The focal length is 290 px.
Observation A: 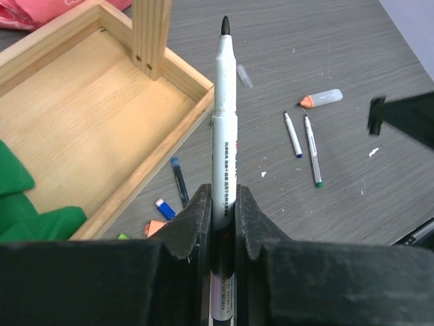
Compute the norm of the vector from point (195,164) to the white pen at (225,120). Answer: About 0.328 metres
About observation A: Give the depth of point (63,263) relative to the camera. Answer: About 0.033 metres
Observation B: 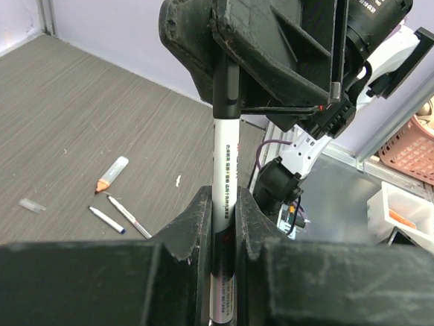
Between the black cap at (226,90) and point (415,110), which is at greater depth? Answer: Point (415,110)
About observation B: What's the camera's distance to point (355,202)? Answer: About 0.763 metres
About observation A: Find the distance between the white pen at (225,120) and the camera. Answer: About 0.109 metres
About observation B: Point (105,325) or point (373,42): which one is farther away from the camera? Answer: Point (373,42)
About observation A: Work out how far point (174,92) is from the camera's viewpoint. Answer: About 0.457 metres
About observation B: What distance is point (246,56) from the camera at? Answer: About 0.104 metres
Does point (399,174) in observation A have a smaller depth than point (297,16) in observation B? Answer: No
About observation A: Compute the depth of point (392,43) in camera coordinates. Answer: About 0.663 metres
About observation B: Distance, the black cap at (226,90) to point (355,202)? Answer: About 0.761 metres
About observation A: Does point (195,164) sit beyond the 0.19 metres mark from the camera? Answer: Yes
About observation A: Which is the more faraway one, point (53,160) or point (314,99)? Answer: Point (314,99)
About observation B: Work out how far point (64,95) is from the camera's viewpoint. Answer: About 0.724 metres
